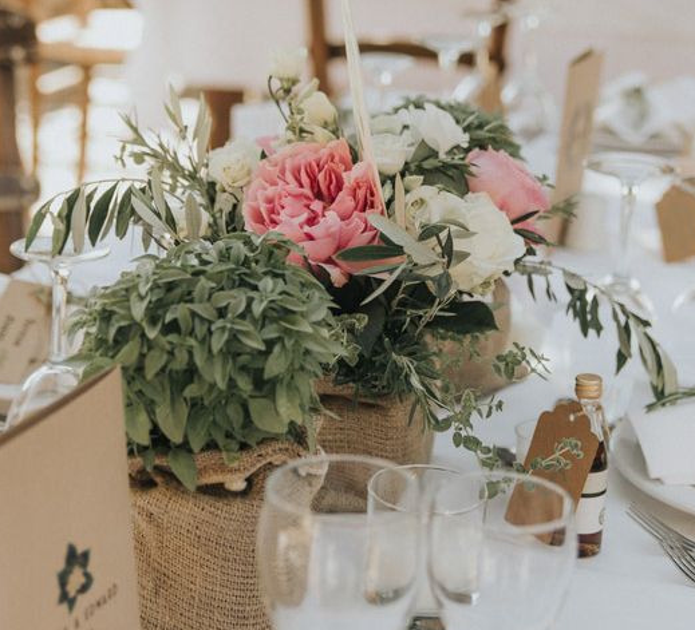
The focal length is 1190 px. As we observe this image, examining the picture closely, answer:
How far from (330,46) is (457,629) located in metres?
2.29

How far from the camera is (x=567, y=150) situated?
1.44 m

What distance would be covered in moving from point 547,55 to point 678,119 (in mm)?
1193

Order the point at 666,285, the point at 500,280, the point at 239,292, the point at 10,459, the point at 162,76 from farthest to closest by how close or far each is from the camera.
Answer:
the point at 162,76
the point at 666,285
the point at 500,280
the point at 239,292
the point at 10,459

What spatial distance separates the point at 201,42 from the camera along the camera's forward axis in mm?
3112

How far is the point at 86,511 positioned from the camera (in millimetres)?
582

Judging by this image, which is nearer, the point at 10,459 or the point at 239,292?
the point at 10,459

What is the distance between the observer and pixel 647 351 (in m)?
0.96

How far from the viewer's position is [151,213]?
0.85 meters

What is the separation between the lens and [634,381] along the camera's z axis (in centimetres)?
110

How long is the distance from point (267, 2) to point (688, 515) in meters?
2.44

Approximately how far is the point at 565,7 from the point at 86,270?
2.21m

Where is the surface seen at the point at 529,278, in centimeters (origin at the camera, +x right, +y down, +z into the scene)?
(16, -3, 102)

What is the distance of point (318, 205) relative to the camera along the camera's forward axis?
82 centimetres

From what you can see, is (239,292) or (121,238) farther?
(121,238)

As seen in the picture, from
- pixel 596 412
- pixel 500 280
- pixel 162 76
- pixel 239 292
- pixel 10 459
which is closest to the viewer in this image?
pixel 10 459

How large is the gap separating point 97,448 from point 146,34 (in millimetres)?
2609

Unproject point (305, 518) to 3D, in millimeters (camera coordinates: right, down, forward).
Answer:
(-18, 88, 515)

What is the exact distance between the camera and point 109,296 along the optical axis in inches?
27.4

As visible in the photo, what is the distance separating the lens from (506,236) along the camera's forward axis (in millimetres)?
830

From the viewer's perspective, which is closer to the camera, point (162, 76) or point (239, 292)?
point (239, 292)

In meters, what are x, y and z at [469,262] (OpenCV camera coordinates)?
(0.08, -0.04, 0.82)

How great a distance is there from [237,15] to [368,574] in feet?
9.05
